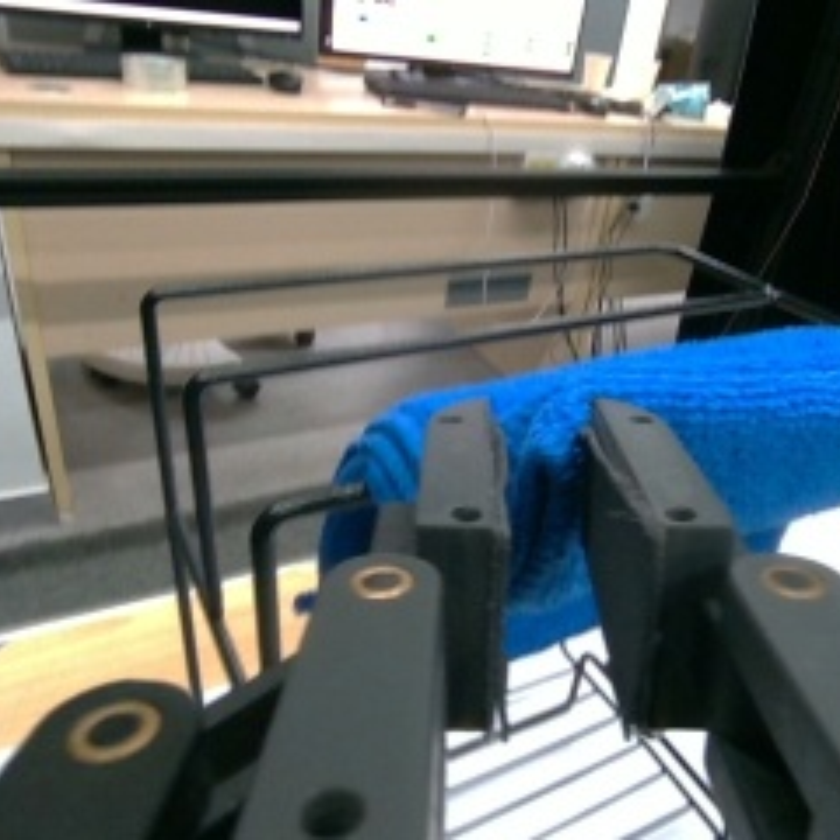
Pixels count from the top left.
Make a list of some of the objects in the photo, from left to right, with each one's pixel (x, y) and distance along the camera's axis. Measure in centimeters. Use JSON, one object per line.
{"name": "black computer mouse", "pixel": [288, 82], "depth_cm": 139.3}
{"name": "black keyboard", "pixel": [397, 85], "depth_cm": 153.7}

